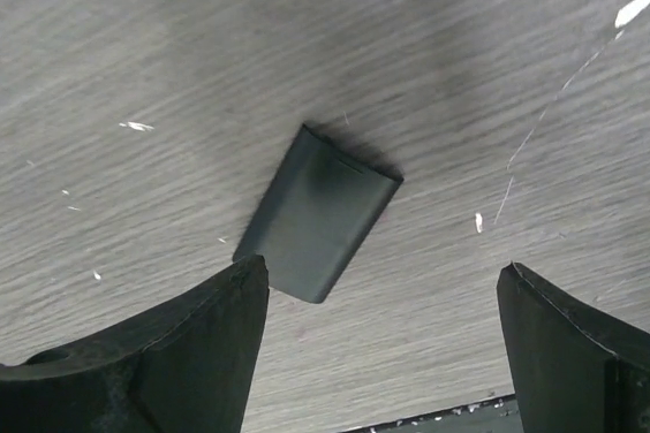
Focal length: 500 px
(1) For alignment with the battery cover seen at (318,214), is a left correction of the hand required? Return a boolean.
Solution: True
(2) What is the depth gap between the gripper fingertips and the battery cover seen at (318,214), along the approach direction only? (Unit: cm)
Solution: About 3.3 cm along the axis.
